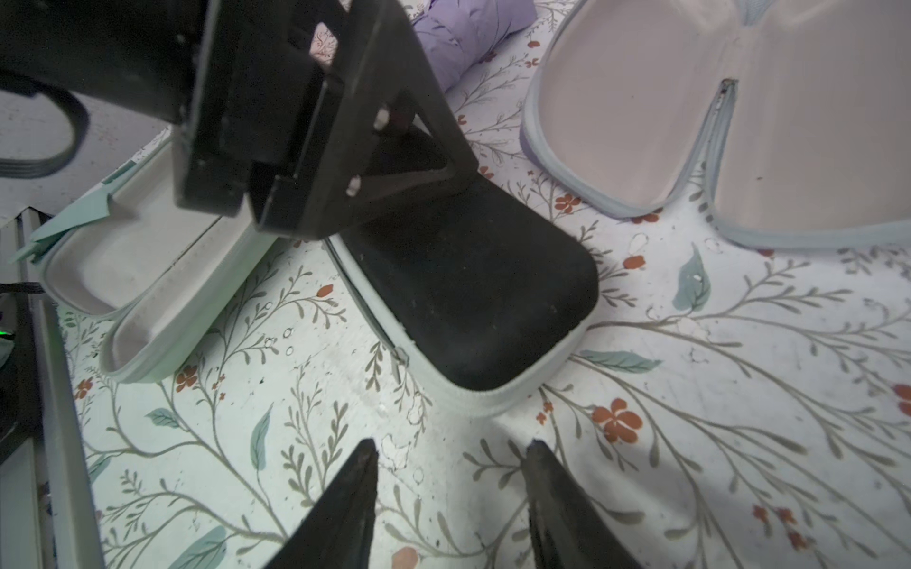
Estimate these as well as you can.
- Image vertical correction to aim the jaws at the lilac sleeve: up
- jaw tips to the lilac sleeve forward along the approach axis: 22.8 centimetres
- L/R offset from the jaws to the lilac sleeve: right 0.4 centimetres
